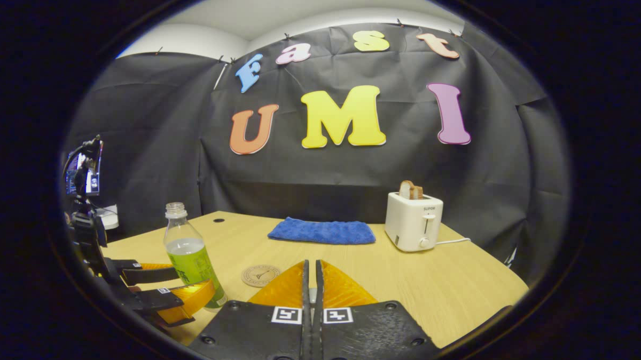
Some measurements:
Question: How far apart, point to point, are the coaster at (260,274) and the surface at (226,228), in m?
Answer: 0.381m

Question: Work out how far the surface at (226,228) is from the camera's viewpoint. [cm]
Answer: 58.7cm

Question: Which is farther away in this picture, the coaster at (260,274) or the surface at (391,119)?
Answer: The surface at (391,119)

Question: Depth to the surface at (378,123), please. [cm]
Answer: 61.5cm

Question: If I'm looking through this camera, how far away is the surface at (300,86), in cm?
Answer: 74.3cm

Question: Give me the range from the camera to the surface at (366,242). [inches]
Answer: 19.1in

